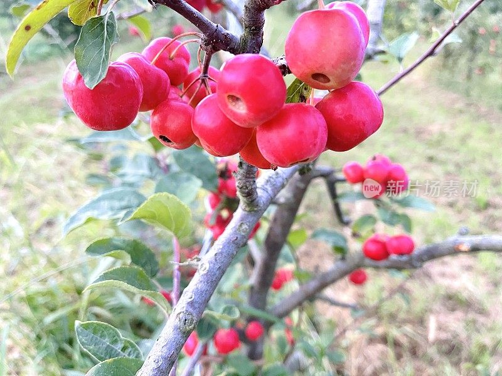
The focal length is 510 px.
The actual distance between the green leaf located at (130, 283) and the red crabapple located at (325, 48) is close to 0.16 meters.
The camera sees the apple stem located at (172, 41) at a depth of 0.24 meters.
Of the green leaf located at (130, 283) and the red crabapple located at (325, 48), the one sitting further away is the green leaf.
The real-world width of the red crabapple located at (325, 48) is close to 0.03 meters.
